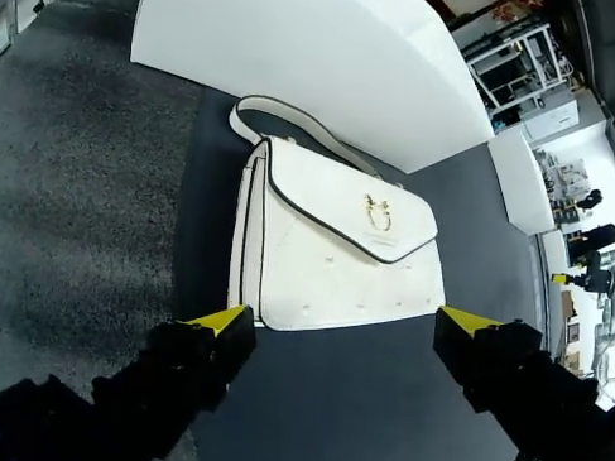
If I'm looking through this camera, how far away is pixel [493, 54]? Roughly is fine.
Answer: About 204 centimetres.
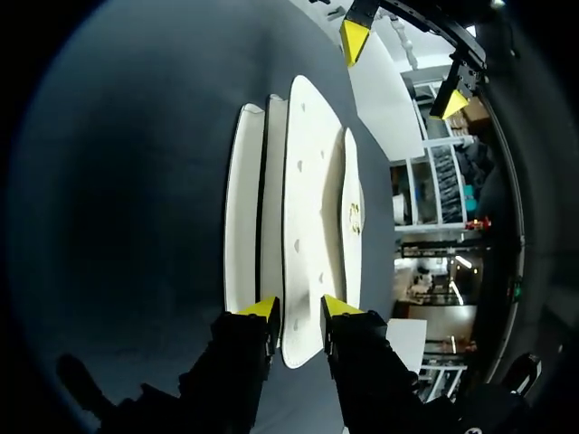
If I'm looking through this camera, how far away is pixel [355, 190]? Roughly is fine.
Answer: About 17 centimetres.
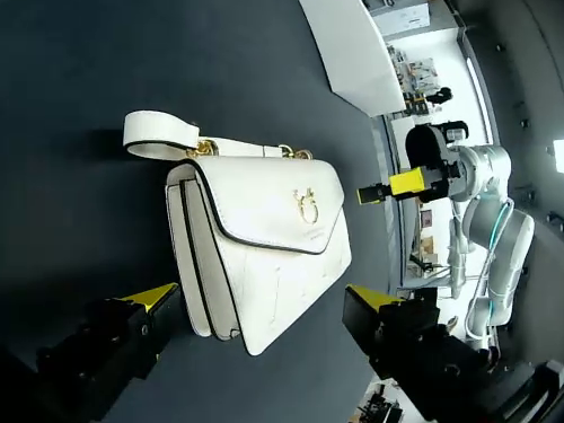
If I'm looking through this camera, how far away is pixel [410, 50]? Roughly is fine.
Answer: About 386 centimetres.
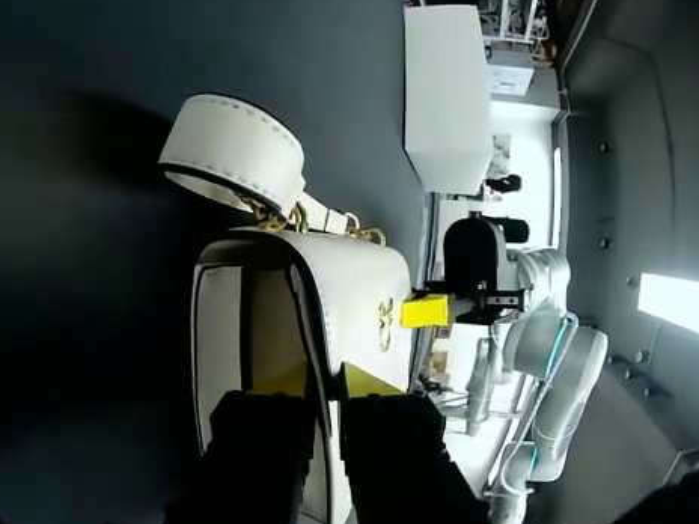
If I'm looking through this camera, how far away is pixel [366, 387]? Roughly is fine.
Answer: About 10 centimetres.
